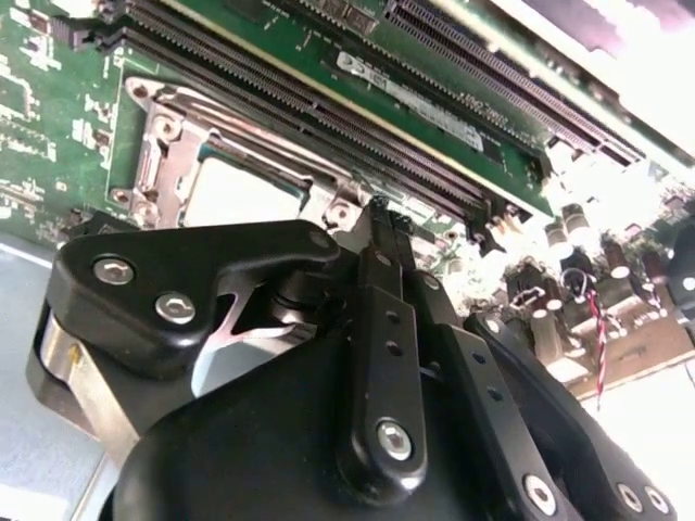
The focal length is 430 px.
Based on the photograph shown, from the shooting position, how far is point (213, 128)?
14.7cm

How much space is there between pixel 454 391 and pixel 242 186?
110 mm

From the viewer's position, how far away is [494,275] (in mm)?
188

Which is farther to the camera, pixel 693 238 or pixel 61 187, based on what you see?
pixel 61 187

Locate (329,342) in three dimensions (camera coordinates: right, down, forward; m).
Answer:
(-0.003, 0.017, 0.087)

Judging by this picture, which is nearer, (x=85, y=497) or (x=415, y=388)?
(x=415, y=388)

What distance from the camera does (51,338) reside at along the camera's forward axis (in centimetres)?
7.3

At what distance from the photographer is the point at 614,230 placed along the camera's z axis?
16.2cm

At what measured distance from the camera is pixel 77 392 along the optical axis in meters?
0.073

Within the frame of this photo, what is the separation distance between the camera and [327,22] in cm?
12.0

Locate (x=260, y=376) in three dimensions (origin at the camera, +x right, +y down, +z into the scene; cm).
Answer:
(-1.4, 2.0, 7.2)

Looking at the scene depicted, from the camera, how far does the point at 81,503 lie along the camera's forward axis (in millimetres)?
170

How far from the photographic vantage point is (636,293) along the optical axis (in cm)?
16.5

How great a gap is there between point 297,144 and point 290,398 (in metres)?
0.103

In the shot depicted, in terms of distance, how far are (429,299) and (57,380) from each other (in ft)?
0.276

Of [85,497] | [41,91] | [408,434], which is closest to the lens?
[408,434]

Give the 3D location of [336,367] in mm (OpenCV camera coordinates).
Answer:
(-2, 20, 81)

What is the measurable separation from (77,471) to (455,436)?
0.565 ft

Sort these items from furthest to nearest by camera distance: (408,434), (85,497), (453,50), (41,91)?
(85,497), (41,91), (453,50), (408,434)

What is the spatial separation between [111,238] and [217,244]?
21 millimetres

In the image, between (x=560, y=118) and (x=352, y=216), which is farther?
(x=352, y=216)

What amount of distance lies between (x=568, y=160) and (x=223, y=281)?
120 mm

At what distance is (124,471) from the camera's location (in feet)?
0.177
